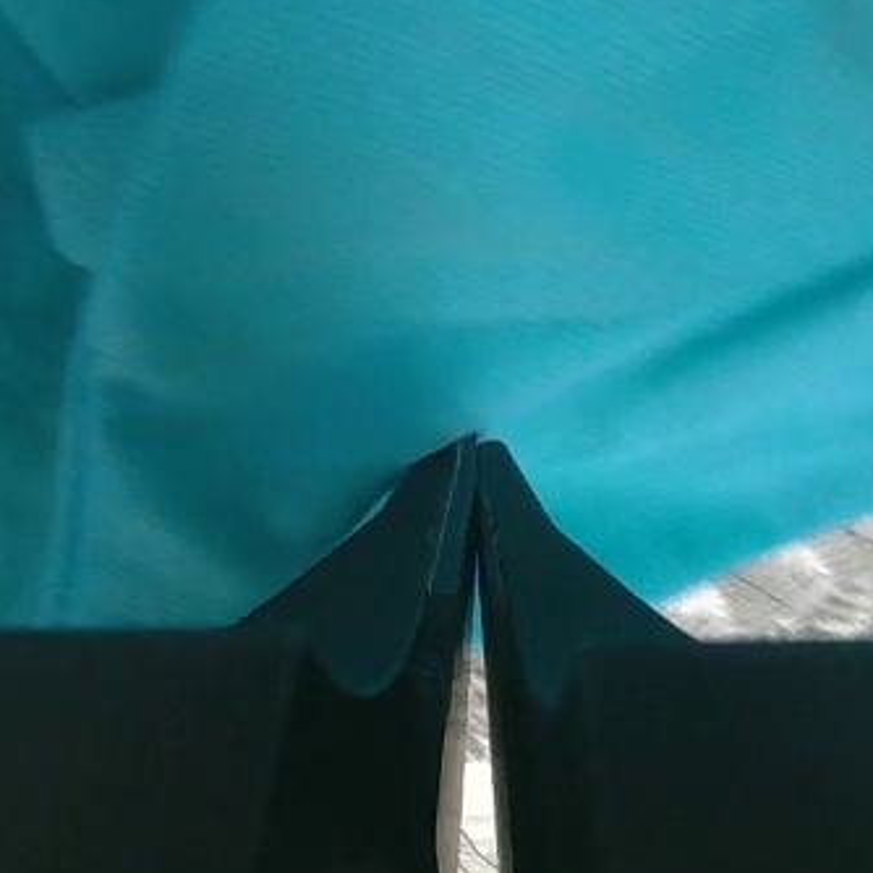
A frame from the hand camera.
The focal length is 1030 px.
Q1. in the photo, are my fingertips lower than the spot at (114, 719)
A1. No.

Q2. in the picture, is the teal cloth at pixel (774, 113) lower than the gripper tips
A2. No.

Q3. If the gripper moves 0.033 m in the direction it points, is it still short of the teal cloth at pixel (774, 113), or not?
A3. No.

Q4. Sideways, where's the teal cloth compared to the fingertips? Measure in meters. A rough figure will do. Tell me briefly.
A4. It's 0.04 m right.

